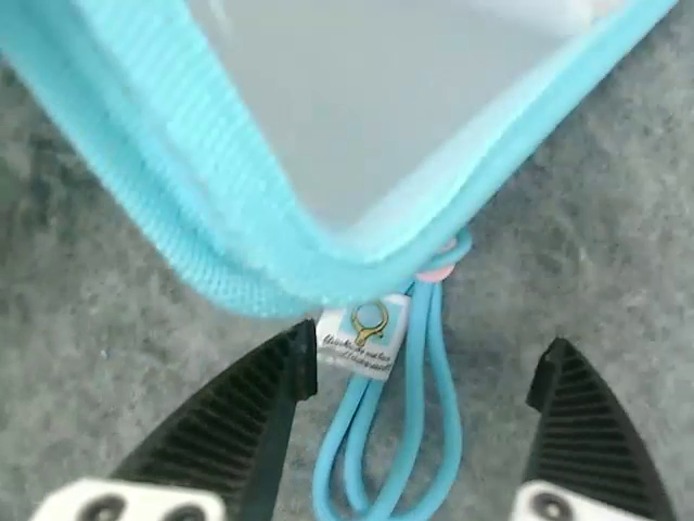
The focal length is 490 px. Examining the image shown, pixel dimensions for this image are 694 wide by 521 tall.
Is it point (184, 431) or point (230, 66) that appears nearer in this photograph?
point (184, 431)

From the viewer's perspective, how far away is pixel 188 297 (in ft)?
0.536

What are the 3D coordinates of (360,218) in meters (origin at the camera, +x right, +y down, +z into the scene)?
(0.001, -0.015, 0.169)

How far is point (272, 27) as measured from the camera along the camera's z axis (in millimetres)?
164

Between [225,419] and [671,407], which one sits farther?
[671,407]

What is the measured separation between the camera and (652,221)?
189mm

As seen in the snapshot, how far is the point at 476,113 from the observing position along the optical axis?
17.5 centimetres

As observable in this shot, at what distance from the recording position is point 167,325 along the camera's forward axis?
163 millimetres

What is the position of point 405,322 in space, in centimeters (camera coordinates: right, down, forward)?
(1.7, 2.1, 16.9)

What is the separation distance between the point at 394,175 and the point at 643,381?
12.3cm

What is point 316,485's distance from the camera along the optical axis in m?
0.163

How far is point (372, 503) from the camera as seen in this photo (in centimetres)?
16.9

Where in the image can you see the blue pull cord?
(411, 429)

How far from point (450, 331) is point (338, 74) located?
98mm

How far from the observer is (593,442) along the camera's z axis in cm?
9.1

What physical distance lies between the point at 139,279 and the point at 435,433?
11.5cm

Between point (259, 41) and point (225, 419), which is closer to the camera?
point (225, 419)
